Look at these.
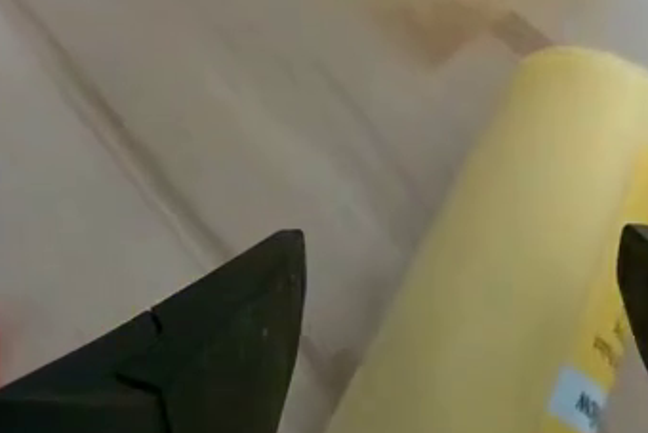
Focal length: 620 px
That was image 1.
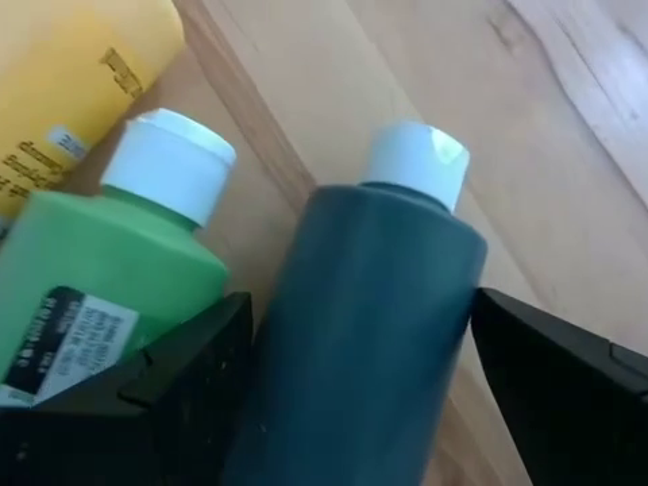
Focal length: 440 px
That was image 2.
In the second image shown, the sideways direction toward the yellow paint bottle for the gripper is left.
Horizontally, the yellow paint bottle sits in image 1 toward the right.
